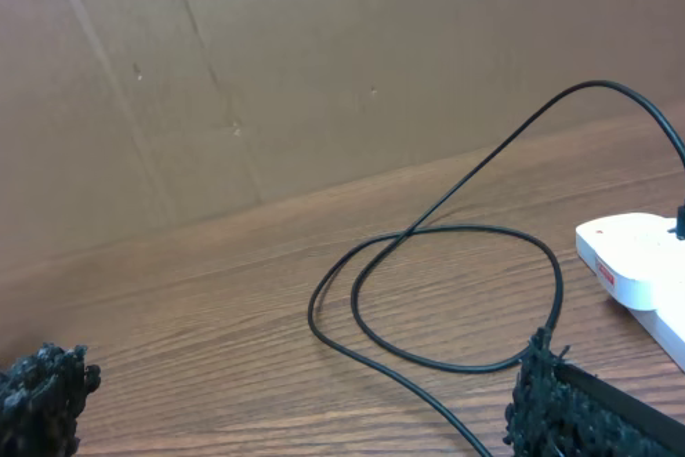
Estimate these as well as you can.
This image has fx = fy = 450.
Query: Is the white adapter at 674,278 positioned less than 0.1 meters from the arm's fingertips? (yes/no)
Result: No.
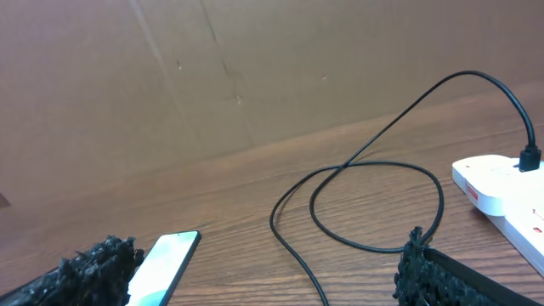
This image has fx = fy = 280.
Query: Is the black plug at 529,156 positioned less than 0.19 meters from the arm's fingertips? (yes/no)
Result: No.
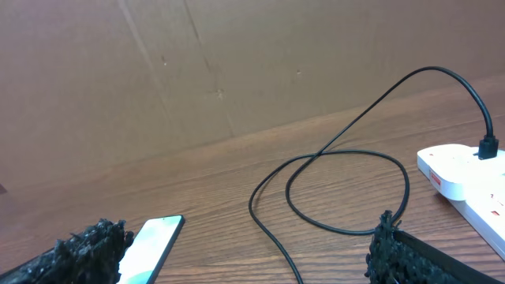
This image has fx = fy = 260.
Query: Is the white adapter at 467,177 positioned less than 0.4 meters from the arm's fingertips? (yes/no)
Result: Yes.
